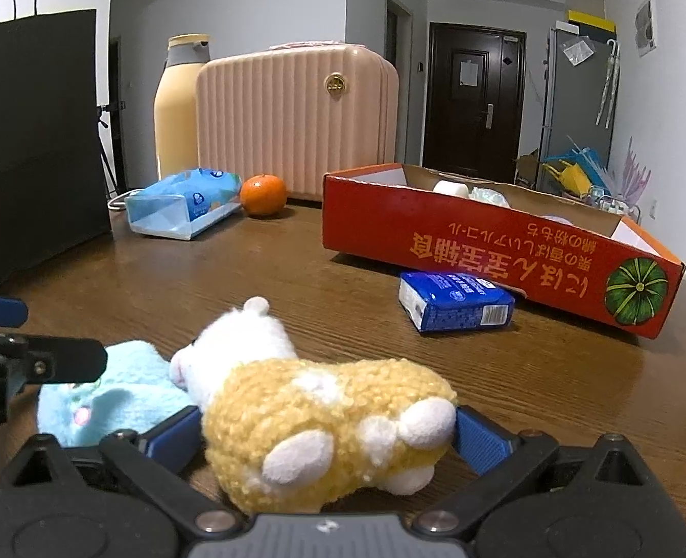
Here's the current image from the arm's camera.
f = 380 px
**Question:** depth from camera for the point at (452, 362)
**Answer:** approx. 23.1 cm

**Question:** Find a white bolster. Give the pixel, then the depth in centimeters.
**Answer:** not visible

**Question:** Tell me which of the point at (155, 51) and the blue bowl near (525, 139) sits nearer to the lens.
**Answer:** not in this picture

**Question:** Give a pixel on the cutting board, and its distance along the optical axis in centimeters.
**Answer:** not visible

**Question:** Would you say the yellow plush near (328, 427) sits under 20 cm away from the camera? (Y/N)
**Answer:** Y

